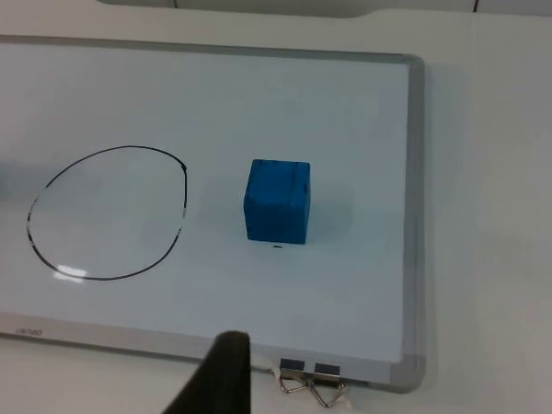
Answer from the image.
pixel (258, 102) range from camera (inches)	23.4
shallower of pixel (206, 116) and the blue cube @ (277, 201)	blue cube @ (277, 201)
spatial distance the hand-drawn black circle @ (105, 213) to pixel (246, 102) (inches)	7.6
camera range to the metal binder clip @ (303, 385) (inches)	15.5
